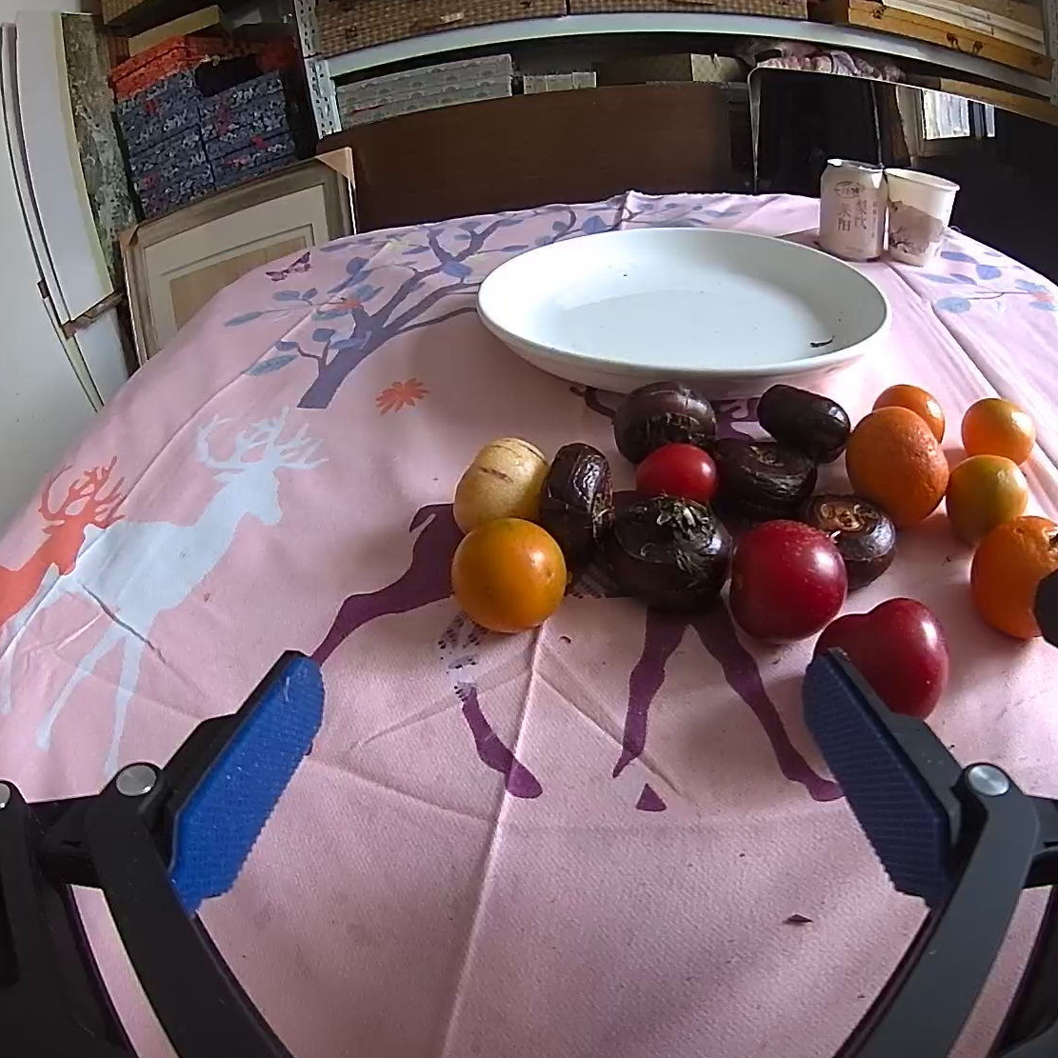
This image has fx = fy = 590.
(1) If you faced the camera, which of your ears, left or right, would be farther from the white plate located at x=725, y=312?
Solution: Right.
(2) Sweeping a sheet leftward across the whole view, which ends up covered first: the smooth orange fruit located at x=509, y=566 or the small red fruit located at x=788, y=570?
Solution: The small red fruit.
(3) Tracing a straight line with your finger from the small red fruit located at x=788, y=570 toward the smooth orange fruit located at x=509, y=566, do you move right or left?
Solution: Left.
